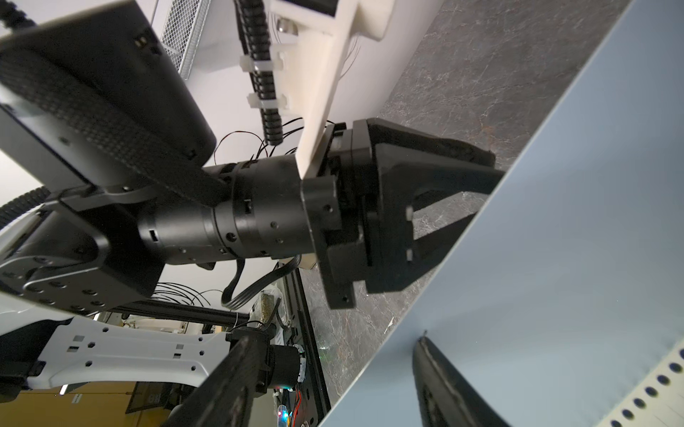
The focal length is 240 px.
Tell me the distance between the camera and point 154,341. Measure in centimeters.
About 31.4 cm
Depth check: which is nearer the camera, point 556,379 or point 297,21?
Point 297,21
How far from the camera would you say point 142,193 is, in centimeters?
About 11.0 cm
More than 6 cm between the camera and point 164,60? Write 1 for yes and 0 for no.
1
